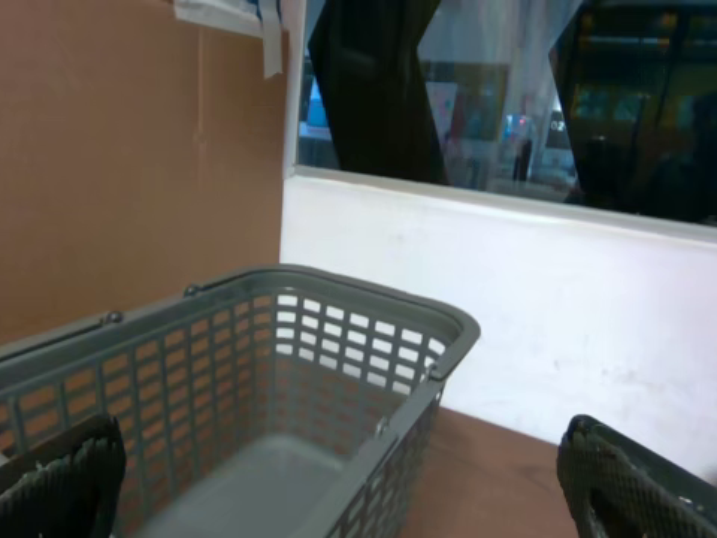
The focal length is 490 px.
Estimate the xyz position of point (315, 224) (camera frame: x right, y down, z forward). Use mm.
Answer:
(-81, -82, 905)

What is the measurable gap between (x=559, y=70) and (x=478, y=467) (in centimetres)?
60.5

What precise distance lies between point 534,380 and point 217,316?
1.701 feet

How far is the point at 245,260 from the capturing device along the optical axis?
0.847 m

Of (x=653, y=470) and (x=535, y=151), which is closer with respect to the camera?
(x=653, y=470)

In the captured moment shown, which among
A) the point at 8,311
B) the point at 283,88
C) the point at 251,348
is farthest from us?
the point at 283,88

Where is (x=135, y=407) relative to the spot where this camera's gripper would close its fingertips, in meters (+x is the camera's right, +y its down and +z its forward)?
(-0.216, 0.103, 0.373)

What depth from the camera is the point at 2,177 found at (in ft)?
1.502

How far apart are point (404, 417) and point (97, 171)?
452mm

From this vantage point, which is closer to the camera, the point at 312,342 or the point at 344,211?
the point at 312,342

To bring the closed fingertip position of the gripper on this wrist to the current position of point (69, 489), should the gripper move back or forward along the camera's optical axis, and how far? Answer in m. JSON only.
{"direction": "back", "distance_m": 0.018}

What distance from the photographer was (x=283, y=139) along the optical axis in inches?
34.56

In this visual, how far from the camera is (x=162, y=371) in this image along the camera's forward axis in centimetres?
49.3

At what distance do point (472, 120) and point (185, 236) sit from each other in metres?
0.497

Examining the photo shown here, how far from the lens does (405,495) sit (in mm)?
498

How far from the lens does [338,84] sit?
889mm

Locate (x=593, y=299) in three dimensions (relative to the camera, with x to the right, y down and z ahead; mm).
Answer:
(347, 45, 730)

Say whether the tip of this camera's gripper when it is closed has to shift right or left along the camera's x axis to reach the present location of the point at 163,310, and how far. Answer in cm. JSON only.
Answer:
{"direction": "left", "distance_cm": 19.4}

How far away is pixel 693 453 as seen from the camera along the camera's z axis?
716mm

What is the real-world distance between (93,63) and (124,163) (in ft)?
0.381

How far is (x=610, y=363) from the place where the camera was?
738mm

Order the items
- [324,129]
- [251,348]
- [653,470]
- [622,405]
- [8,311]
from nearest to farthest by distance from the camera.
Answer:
[653,470], [8,311], [251,348], [622,405], [324,129]

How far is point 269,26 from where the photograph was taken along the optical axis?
2.548ft

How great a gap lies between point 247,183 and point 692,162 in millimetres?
670

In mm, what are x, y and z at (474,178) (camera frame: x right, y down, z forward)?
(196, -154, 835)

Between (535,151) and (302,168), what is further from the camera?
(302,168)

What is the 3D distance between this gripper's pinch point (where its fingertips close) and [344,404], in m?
0.557
